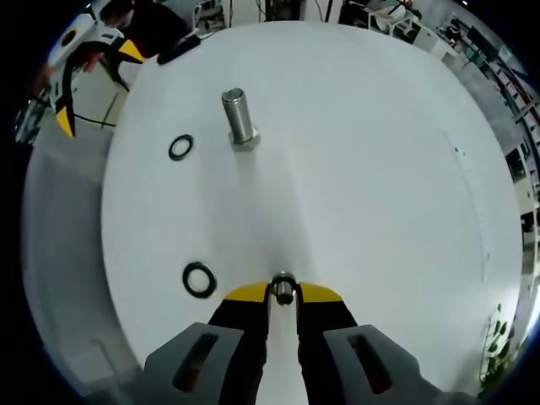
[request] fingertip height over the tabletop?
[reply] 1.9 cm
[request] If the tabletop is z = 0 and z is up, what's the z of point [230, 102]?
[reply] 6.3 cm
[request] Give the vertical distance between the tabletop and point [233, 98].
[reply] 6.5 cm
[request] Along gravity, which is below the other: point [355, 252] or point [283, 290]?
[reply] point [355, 252]
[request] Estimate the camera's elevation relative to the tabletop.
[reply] 15.6 cm
